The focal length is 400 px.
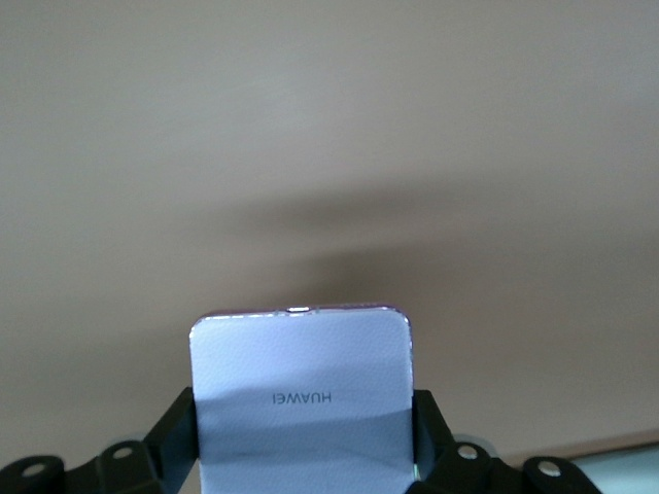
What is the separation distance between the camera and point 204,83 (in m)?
0.294

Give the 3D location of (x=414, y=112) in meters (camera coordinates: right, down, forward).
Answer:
(0.063, -0.107, 0.308)

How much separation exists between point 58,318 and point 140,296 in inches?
2.86

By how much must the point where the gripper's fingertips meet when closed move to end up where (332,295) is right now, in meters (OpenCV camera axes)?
(0.010, -0.024, 0.178)

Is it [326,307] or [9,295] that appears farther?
[9,295]

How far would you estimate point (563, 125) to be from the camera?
316 millimetres

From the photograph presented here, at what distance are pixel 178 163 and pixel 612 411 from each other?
0.462 meters

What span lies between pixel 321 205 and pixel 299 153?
4.4cm

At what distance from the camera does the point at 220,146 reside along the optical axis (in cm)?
30.6

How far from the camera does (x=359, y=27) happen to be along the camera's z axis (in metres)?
0.290

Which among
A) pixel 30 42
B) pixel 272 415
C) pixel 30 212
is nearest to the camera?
pixel 272 415

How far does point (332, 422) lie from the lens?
0.422ft

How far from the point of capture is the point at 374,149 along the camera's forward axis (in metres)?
0.313

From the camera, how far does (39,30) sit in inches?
10.98

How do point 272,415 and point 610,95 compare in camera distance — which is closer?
point 272,415

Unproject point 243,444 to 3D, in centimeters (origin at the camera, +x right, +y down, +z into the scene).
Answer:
(-2.9, 6.3, 13.0)

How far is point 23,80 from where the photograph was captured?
28.6 cm

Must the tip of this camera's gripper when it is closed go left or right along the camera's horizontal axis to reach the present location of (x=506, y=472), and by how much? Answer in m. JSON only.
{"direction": "right", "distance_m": 0.057}

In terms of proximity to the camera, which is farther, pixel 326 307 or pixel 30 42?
pixel 30 42

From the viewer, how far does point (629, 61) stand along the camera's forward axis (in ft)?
1.004

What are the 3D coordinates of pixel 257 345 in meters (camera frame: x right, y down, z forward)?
(-0.024, 0.030, 0.129)

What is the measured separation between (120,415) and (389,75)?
0.372 metres

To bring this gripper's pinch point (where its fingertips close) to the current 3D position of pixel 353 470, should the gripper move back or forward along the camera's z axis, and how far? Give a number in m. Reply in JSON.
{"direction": "back", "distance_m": 0.034}

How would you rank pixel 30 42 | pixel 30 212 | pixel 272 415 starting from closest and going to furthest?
pixel 272 415, pixel 30 42, pixel 30 212

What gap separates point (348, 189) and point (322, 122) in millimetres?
55

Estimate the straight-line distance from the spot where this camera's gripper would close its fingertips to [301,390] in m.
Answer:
0.040

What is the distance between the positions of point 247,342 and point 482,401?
0.323 m
